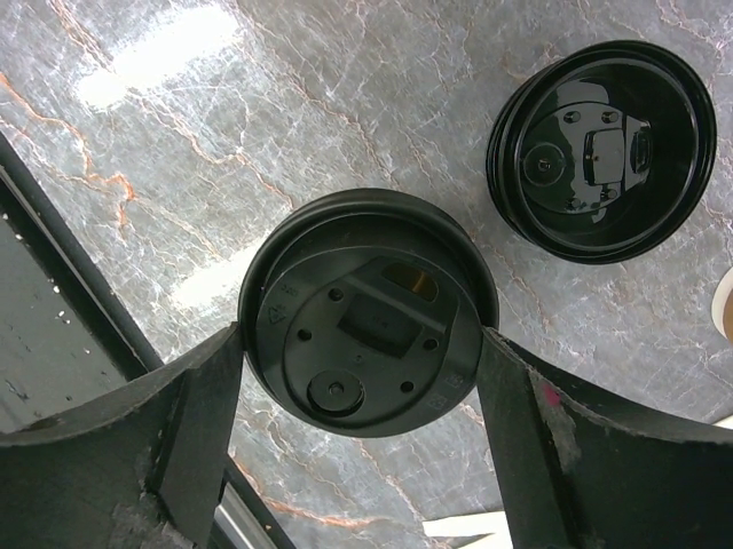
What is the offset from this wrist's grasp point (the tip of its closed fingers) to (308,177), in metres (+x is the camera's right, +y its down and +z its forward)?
(-0.026, -0.070, 0.077)

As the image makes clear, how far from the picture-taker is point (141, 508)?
7.8cm

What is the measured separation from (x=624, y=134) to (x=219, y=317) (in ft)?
0.730

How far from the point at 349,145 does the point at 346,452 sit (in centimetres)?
18.7

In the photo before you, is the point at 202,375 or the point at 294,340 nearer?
the point at 202,375

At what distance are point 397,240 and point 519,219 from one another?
86 mm

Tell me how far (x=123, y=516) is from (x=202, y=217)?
180mm

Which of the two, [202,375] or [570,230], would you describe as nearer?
[202,375]

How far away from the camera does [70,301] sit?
24.9 centimetres

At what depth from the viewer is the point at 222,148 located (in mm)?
221

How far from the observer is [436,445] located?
28.2 cm

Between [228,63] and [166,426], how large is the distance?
0.178 meters

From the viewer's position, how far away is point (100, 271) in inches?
9.62

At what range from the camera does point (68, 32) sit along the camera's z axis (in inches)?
8.02

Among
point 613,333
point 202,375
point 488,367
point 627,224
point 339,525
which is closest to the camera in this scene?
point 202,375

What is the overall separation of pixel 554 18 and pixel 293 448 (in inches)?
10.80

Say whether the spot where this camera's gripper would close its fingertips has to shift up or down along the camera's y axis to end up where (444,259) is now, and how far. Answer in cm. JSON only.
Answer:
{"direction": "up", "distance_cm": 2.6}

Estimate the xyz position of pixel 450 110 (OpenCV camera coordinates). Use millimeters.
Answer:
(42, -80, 215)

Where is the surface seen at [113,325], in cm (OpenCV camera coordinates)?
(-14.6, 2.9, 25.8)

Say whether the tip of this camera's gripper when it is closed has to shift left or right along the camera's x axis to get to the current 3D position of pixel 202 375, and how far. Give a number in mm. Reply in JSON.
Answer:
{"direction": "left", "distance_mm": 37}

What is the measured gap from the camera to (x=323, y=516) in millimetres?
301

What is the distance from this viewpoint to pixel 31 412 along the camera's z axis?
0.269 m

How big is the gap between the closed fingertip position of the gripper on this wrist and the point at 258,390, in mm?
142

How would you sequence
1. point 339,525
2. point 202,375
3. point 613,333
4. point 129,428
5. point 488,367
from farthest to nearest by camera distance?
point 339,525
point 613,333
point 488,367
point 202,375
point 129,428

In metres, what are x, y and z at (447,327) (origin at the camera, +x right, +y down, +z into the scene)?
(0.025, 0.016, 0.136)

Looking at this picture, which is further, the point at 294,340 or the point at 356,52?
the point at 356,52

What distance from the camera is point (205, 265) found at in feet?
0.791
